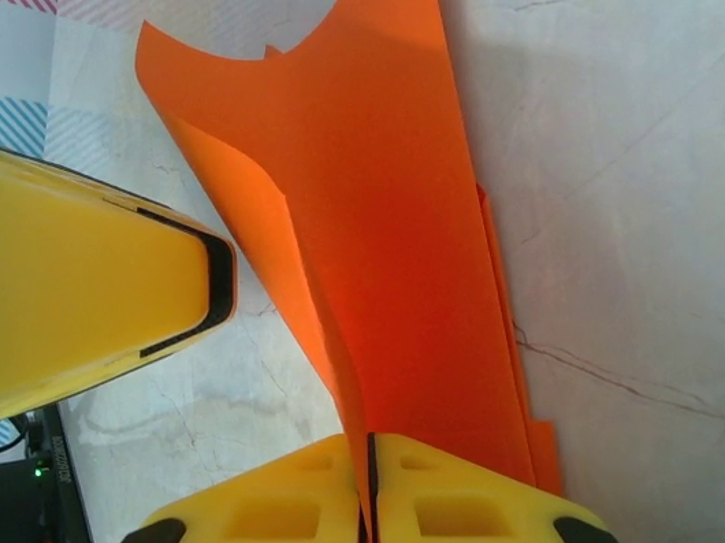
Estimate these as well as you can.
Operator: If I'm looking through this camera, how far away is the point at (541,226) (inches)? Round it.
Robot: ~3 in
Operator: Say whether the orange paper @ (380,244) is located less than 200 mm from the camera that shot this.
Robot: Yes
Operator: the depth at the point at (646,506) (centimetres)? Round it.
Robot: ~7 cm
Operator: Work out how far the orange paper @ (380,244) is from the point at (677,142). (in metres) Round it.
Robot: ~0.05 m
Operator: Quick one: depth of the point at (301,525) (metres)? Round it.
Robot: ~0.07 m
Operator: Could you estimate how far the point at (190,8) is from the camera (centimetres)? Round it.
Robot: ~20 cm
